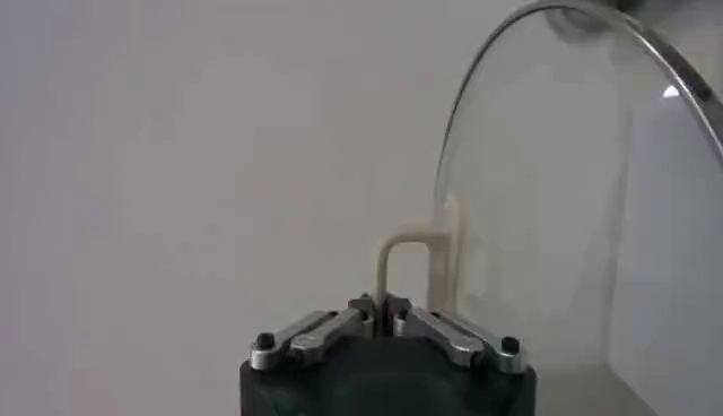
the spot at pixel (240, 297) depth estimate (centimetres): 66
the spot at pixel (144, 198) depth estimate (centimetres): 63
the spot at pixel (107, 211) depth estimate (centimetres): 65
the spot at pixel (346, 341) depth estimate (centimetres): 15
